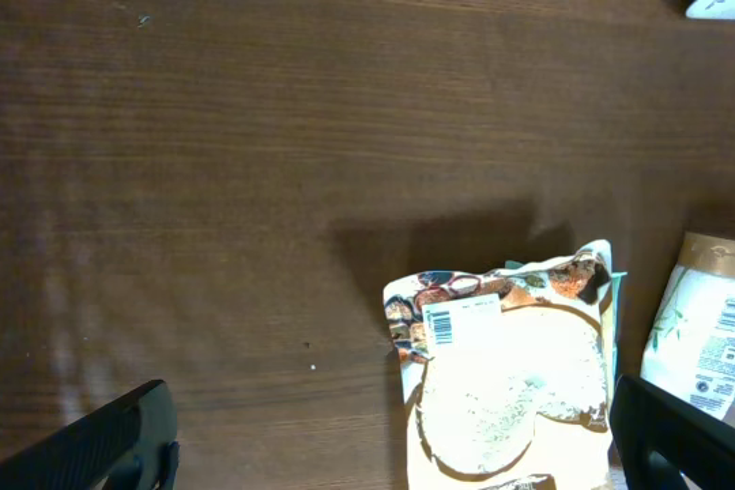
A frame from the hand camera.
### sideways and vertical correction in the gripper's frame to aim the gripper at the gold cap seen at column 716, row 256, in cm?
Right 22.4 cm / down 6.9 cm

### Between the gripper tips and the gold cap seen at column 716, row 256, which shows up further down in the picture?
The gripper tips

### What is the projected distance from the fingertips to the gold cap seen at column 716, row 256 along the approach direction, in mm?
202 mm

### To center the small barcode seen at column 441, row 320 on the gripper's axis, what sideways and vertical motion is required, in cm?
Right 2.9 cm / down 9.3 cm

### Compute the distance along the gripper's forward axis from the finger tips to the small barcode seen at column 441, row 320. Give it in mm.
159 mm

